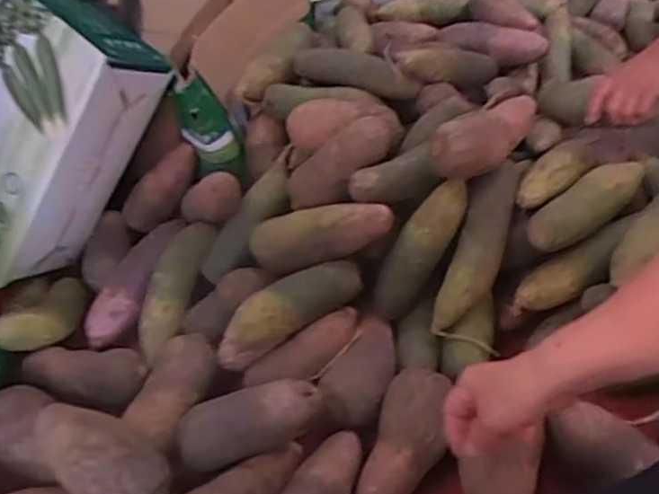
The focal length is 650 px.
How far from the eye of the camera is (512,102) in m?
0.779

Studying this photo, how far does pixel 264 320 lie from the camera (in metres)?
0.746

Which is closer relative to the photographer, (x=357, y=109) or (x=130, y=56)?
(x=130, y=56)

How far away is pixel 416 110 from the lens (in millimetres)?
975

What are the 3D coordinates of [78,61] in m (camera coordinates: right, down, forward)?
(-0.291, -0.215, 0.751)

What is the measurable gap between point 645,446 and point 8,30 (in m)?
0.846

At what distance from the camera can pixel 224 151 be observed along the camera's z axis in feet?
3.042

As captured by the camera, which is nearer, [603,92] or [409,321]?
[409,321]

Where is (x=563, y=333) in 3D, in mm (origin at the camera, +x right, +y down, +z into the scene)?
(170, 63, 470)

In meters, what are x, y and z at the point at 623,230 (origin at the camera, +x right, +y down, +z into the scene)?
(0.349, -0.020, 0.767)

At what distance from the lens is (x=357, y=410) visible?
716mm

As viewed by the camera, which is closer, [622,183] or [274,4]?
[622,183]

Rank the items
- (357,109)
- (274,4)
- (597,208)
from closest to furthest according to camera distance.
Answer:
(597,208) → (357,109) → (274,4)

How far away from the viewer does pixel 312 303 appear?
0.776 meters

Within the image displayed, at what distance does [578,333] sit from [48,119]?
64.3cm

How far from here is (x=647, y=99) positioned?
0.885 metres

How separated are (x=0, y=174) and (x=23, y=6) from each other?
0.684ft

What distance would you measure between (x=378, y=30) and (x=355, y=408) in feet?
2.486

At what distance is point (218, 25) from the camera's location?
0.988m

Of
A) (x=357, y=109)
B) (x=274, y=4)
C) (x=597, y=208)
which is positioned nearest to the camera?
(x=597, y=208)

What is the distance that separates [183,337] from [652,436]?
51.5cm

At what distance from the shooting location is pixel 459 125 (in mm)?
736

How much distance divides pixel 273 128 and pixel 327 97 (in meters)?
0.087
